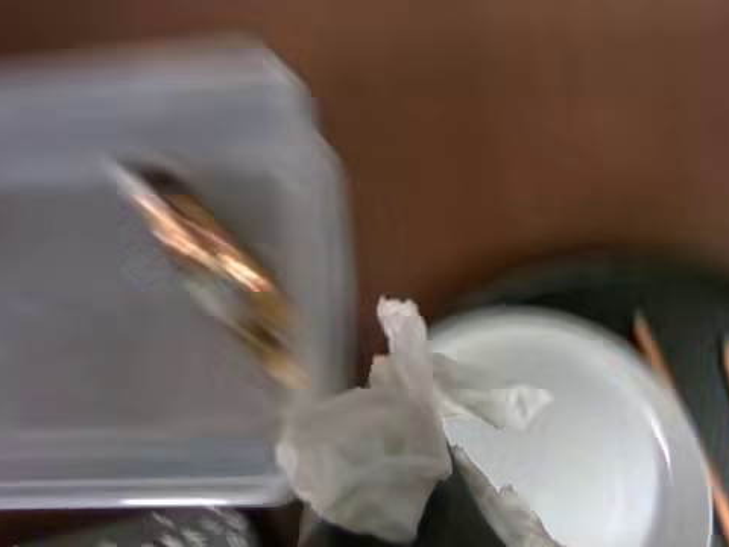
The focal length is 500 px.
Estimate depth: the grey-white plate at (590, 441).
259 mm

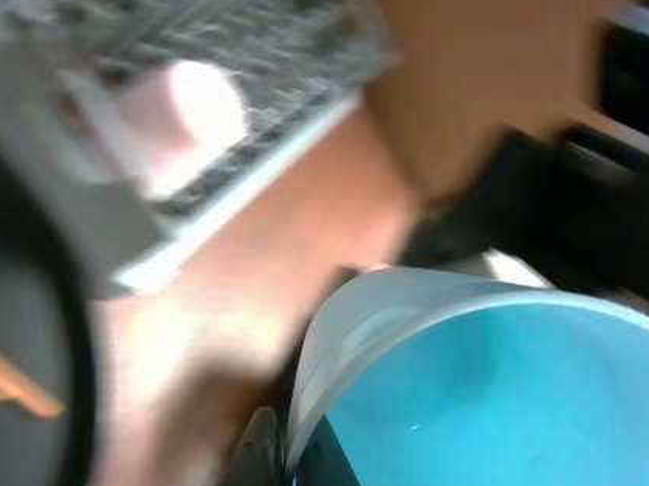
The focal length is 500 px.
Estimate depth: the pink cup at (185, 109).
299 mm

